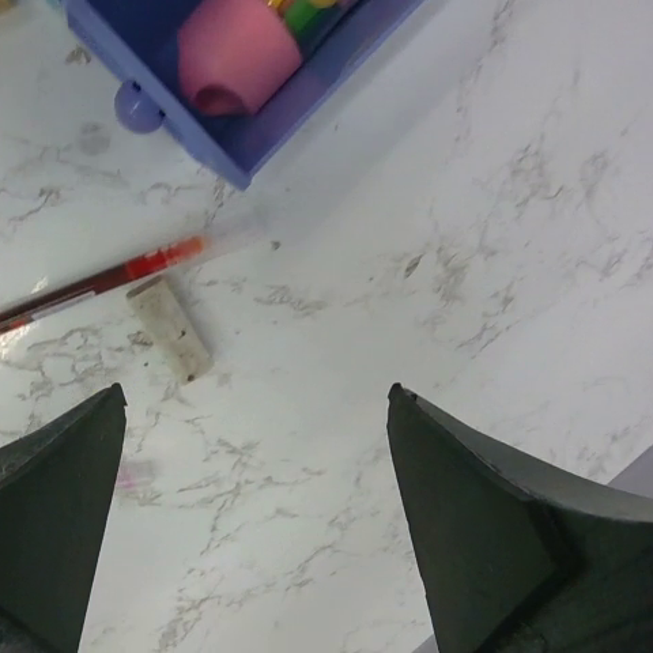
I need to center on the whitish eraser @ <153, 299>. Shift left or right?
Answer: Left.
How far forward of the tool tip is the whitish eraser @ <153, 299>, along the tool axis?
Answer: 0.091 m.
